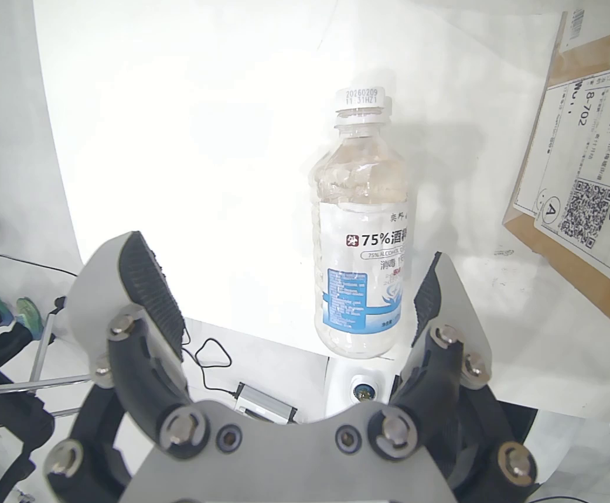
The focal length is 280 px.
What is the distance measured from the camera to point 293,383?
1.14 meters

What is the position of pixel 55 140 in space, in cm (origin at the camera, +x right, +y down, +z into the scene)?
(-25.8, -11.4, 26.2)

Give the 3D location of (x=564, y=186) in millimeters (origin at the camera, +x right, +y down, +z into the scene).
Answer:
(132, -33, 139)

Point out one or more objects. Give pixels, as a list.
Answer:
- clear bottle [361, 240]

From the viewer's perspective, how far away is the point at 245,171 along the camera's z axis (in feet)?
0.76

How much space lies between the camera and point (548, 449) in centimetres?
65.2

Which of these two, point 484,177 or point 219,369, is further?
point 219,369

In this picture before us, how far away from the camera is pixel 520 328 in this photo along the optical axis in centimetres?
23.7

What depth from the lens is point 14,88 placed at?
909mm

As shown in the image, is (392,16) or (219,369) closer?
(392,16)

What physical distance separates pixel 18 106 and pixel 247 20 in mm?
1366

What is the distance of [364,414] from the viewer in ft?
0.20

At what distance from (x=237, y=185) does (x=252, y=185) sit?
0.01 m

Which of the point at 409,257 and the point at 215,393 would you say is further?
the point at 215,393

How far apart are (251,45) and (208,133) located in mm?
73

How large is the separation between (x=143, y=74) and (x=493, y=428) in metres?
0.30

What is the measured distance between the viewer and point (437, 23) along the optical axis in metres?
0.16

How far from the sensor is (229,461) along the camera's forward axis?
0.06 meters
